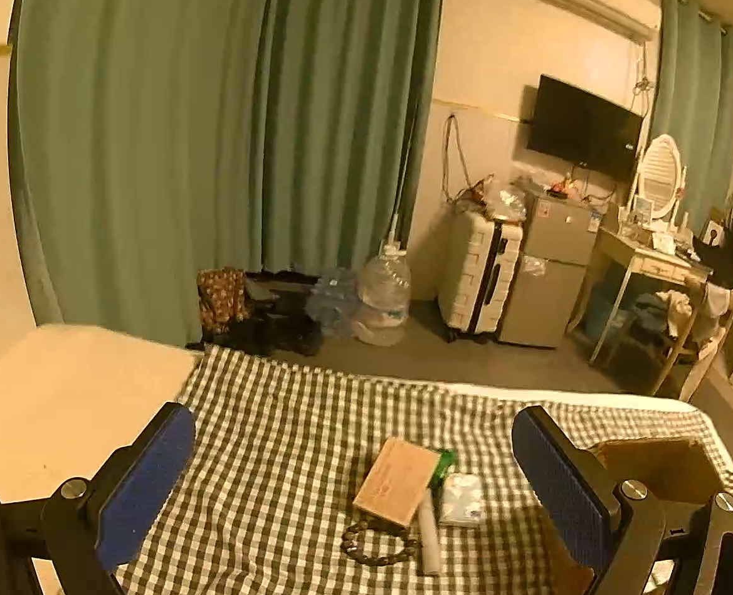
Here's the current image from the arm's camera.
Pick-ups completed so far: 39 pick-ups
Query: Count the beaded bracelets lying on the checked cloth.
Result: One bracelet
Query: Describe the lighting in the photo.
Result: Dim, warm indoor light
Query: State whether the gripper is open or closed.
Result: The gripper is open.
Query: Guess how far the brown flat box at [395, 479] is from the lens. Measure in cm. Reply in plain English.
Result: Looks like 42.4 cm.
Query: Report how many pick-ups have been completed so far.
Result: So far, 39 pick-ups have been completed.
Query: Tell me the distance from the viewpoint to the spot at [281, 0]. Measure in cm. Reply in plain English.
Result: It's about 153.1 cm away.
